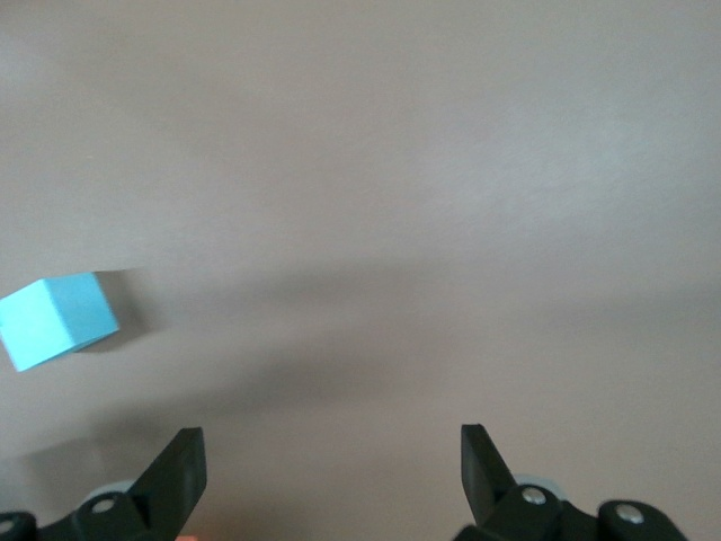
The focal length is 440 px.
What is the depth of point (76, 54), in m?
0.40
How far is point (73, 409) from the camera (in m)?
0.43
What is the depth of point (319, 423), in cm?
40.2
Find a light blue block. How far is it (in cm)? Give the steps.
Location: (56, 321)
Opposite edges: (40, 279), (68, 353)
Span in the image = √((68 - 40)² + (353 - 279)²) = 79 px
Real span ≈ 6.5 cm
Depth = focal length · real span / span in the image = 440 · 6.5 / 79 = 36.2 cm
